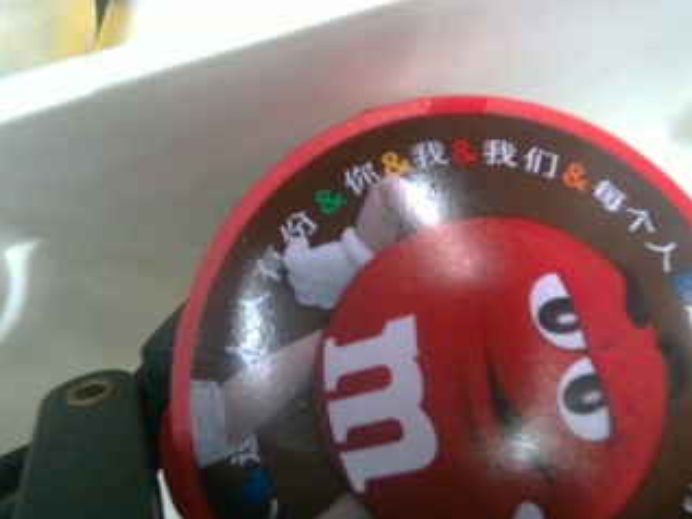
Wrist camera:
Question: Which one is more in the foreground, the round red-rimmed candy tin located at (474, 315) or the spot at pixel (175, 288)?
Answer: the round red-rimmed candy tin located at (474, 315)

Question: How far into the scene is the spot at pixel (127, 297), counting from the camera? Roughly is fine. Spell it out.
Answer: ten centimetres

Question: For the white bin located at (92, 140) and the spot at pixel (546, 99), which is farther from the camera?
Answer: the spot at pixel (546, 99)

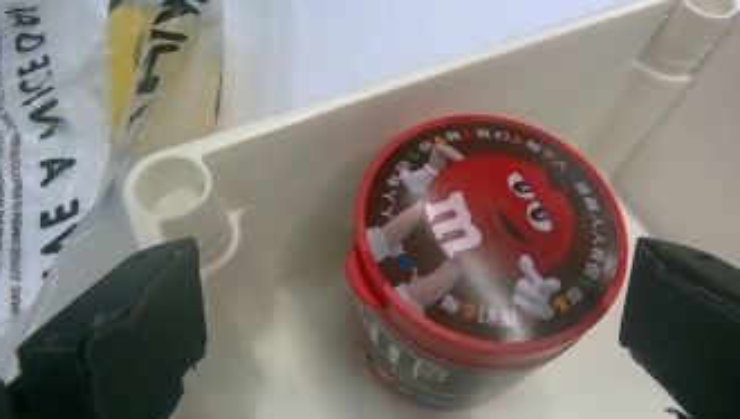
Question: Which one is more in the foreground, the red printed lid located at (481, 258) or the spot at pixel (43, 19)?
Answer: the red printed lid located at (481, 258)

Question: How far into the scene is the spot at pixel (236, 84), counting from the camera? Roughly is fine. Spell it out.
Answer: twenty-four centimetres

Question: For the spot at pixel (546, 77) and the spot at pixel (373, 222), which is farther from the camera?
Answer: the spot at pixel (546, 77)

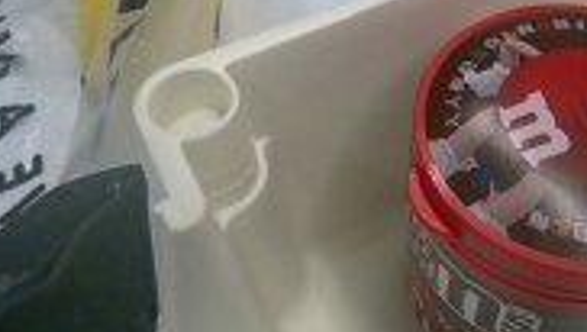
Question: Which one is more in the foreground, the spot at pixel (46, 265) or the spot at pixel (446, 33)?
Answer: the spot at pixel (46, 265)

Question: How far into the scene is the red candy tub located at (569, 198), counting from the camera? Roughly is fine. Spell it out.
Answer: twelve centimetres

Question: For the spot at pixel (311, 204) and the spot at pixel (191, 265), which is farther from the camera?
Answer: the spot at pixel (311, 204)

